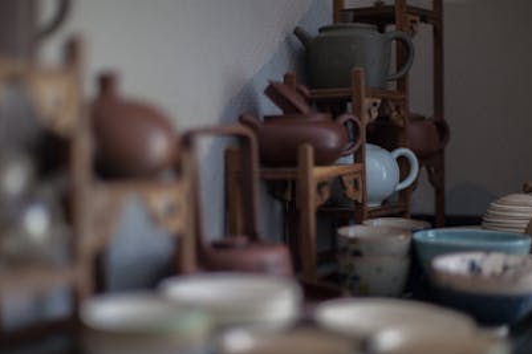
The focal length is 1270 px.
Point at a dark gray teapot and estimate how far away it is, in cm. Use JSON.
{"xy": [353, 55], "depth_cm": 133.6}
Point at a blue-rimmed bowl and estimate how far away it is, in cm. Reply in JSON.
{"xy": [467, 241], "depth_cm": 108.4}
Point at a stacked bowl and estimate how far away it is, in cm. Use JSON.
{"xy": [238, 297], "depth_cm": 87.7}
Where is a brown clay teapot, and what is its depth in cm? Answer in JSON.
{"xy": [248, 241], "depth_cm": 99.6}
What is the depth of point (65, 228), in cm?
84.0
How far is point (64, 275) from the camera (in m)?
0.83
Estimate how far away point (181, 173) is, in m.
0.92
